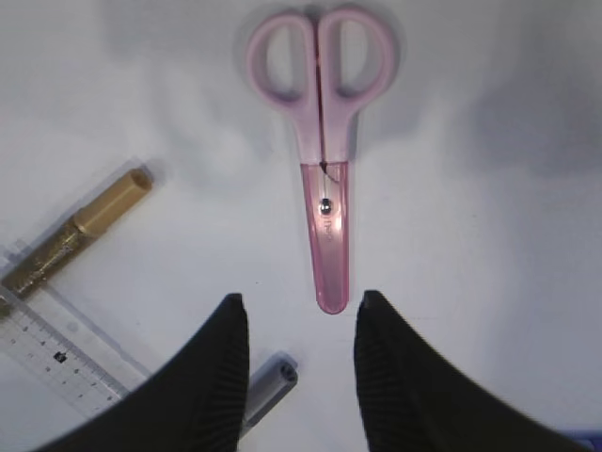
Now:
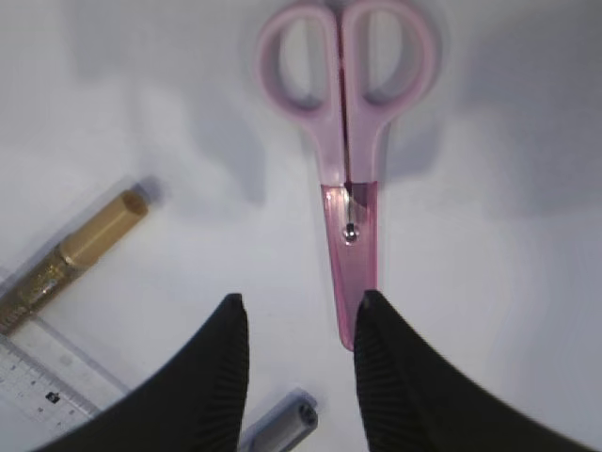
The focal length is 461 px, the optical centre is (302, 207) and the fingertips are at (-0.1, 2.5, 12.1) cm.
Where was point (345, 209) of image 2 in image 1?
[321, 185]
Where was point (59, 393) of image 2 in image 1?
[66, 352]
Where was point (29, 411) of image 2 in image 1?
[37, 370]
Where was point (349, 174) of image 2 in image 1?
[324, 155]
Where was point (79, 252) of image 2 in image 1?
[91, 221]
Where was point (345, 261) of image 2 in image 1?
[322, 232]
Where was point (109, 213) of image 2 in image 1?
[119, 186]
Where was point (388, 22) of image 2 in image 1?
[355, 28]
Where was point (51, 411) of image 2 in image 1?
[57, 371]
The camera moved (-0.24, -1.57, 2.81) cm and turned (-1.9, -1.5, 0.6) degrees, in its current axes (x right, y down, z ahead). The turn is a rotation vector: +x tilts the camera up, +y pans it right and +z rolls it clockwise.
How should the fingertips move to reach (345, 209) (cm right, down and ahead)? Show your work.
Match in image 1: (321, 185)
Lens distortion: small
With the camera's turn undone = (321, 185) rotated by (1.9, 1.5, -0.6) degrees = (333, 169)
Disparity in y = 169 - 209 = -40 px
Pixels from centre = 169 - 207 = -38 px
Depth = (focal length · move down - pixels from centre · move ahead) / disparity = (461 · (-1.57) - (-38) · 2.81) / (-40) = (-723.77 - (-106.78)) / (-40) = -616.99 / (-40) = 15.4 cm
Right of the camera = (x - centre x) · depth / focal length = (345 - 302) · 15.4 / 461 = 1.4 cm
Down from the camera = (y - centre y) · depth / focal length = (209 - 207) · 15.4 / 461 = 0.1 cm
From the fingertips = (right, down, depth) - fingertips = (1.4, 0.1, 15.4) - (-0.1, 2.5, 12.1) = (1.5, -2.4, 3.3) cm
Between the fingers? no
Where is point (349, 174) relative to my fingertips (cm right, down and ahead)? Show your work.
Match in image 1: (324, 155)
Lens distortion: small
With the camera's turn undone = (324, 155) rotated by (1.9, 1.5, -0.6) degrees = (336, 139)
Disparity in y = 139 - 174 = -35 px
Pixels from centre = 139 - 207 = -68 px
Depth = (focal length · move down - pixels from centre · move ahead) / disparity = (461 · (-1.57) - (-68) · 2.81) / (-35) = (-723.77 - (-191.08)) / (-35) = -532.69 / (-35) = 15.2 cm
Right of the camera = (x - centre x) · depth / focal length = (349 - 302) · 15.2 / 461 = 1.5 cm
Down from the camera = (y - centre y) · depth / focal length = (174 - 207) · 15.2 / 461 = -1.1 cm
From the fingertips = (right, down, depth) - fingertips = (1.5, -1.1, 15.2) - (-0.1, 2.5, 12.1) = (1.6, -3.6, 3.1) cm
Between the fingers? no
